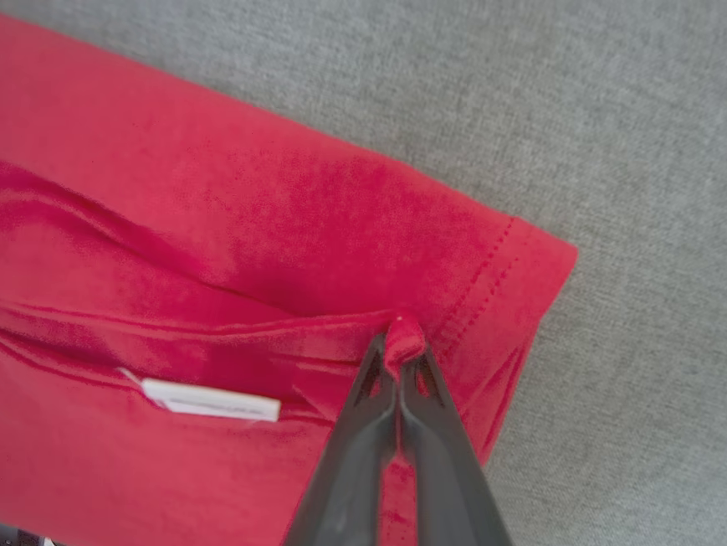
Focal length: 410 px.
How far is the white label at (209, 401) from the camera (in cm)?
10.8
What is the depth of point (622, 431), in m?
0.114
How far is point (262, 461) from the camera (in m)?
0.114
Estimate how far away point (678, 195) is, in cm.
10.0
